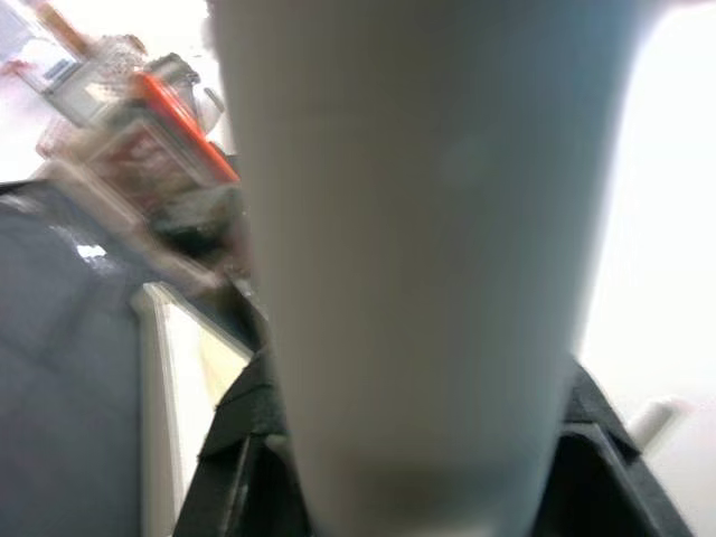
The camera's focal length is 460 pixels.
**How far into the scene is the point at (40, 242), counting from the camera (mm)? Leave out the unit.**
616

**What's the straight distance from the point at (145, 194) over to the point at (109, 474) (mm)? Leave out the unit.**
1013

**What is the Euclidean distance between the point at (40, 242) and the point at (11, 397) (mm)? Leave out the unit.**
346

